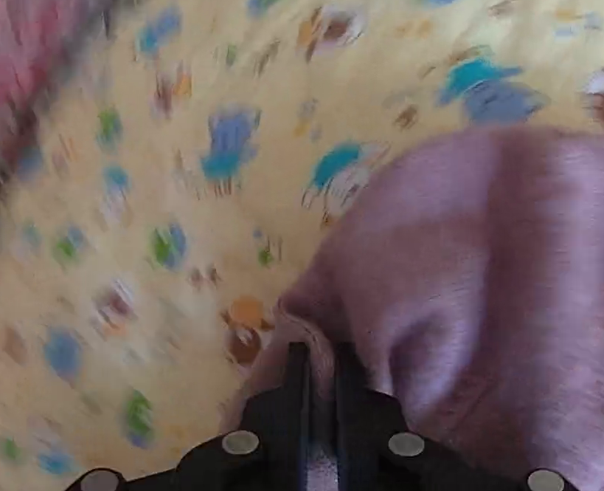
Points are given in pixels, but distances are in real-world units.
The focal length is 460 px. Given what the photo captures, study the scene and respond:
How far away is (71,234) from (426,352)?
0.249m

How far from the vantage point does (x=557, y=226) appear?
100mm

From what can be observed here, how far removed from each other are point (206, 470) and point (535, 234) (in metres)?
0.091

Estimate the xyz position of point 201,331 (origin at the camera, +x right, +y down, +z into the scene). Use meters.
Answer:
(-0.045, 0.038, 0.196)

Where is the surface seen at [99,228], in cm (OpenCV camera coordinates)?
(-12.2, -1.0, 25.7)

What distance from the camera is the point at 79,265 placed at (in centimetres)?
25.8

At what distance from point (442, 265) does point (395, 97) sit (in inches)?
3.46

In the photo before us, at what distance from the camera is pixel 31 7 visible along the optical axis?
0.883ft

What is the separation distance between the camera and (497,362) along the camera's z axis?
0.100m

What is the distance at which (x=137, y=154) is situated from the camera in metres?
0.249

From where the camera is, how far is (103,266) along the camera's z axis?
0.806ft

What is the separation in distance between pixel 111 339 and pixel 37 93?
20.3 centimetres

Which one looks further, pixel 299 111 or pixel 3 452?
pixel 3 452

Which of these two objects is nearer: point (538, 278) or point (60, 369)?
point (538, 278)

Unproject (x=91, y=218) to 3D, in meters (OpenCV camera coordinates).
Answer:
(-0.132, -0.016, 0.264)

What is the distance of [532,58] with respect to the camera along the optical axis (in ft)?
0.472

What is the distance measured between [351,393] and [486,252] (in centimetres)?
4.9

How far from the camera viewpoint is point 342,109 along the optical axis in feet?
0.593

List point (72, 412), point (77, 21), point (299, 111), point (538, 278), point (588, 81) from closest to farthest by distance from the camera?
point (538, 278) < point (588, 81) < point (299, 111) < point (72, 412) < point (77, 21)

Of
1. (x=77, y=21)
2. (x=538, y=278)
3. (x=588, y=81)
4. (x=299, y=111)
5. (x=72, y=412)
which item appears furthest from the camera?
(x=77, y=21)

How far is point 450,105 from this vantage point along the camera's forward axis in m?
0.157

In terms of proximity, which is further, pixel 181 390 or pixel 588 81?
pixel 181 390

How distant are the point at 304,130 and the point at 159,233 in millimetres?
93
